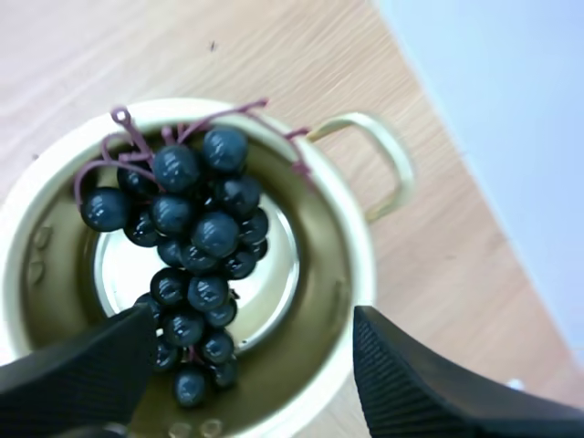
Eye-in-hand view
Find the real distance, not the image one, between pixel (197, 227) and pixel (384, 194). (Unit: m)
~0.154 metres
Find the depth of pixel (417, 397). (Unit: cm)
Maybe 6.7 centimetres.
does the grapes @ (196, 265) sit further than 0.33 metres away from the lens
no
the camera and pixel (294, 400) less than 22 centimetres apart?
yes
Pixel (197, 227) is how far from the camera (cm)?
Depth: 15.1 centimetres.
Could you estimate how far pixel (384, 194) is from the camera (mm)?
About 259 millimetres.
